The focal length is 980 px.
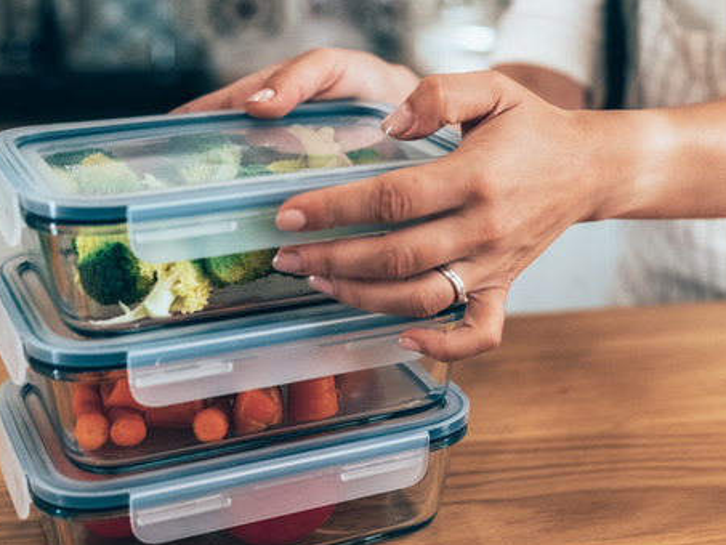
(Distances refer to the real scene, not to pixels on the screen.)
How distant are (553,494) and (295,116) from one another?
1.16 ft

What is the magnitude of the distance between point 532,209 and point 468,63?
6.40 feet

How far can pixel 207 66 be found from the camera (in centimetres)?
251

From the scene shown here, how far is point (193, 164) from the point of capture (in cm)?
63

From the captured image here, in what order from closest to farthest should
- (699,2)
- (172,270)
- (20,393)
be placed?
(172,270)
(20,393)
(699,2)

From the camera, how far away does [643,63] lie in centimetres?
127

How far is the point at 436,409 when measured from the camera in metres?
0.69

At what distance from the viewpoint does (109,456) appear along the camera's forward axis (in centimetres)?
61

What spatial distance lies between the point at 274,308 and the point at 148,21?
6.66 ft

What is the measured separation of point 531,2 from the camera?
1.27 metres

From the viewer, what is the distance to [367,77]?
0.86 meters

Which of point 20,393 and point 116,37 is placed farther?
point 116,37

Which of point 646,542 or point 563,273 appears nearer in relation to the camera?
point 646,542

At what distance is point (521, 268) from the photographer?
68 cm

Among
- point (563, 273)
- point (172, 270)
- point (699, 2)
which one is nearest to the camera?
point (172, 270)

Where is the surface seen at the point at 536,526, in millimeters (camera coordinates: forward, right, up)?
(705, 125, -184)

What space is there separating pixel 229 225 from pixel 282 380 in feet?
0.35

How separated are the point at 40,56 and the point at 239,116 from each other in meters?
1.84

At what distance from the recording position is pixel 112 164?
0.62m

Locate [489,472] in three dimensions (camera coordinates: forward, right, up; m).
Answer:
(0.78, 0.10, -0.16)

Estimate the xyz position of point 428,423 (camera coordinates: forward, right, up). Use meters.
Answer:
(0.66, 0.04, -0.10)

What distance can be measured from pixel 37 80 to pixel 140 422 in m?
1.97

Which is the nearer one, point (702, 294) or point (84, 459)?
point (84, 459)
